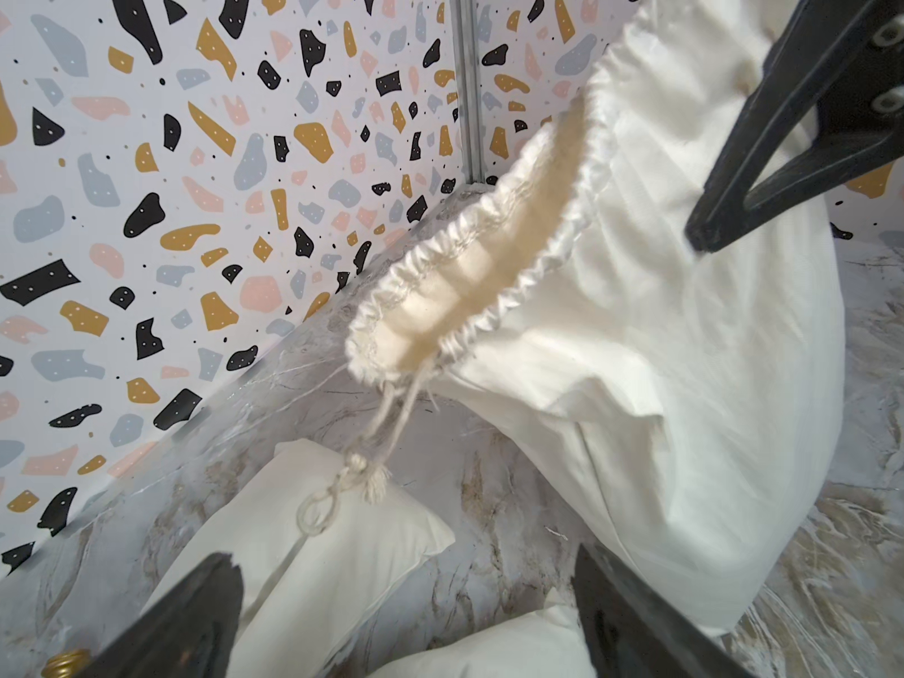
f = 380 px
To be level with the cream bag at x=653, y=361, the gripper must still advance 6.9 centimetres.
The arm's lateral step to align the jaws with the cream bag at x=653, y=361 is 9.6 centimetres right.
